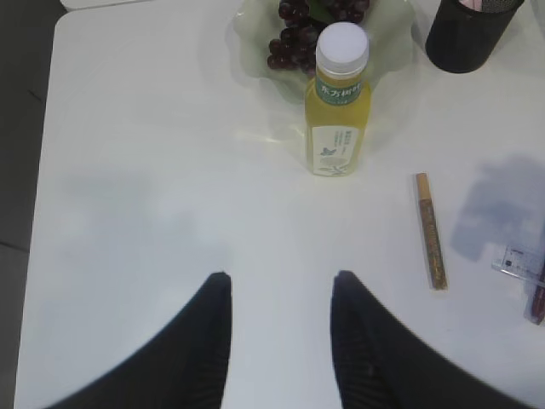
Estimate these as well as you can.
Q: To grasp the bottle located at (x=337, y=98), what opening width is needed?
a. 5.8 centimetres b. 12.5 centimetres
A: a. 5.8 centimetres
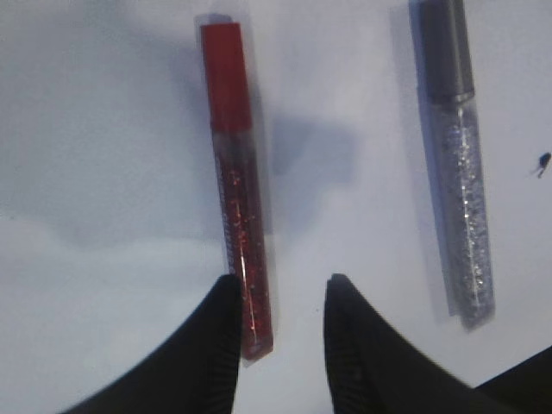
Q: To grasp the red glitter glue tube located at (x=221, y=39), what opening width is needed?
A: 1.3 centimetres
